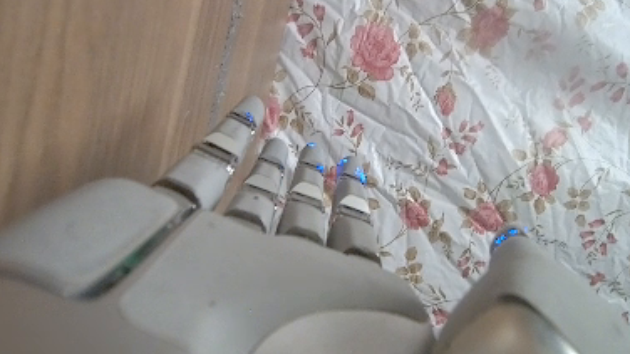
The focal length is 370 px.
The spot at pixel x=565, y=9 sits 511 millimetres from the camera.
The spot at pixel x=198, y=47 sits 248 millimetres from the camera.
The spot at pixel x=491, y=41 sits 535 millimetres from the camera.
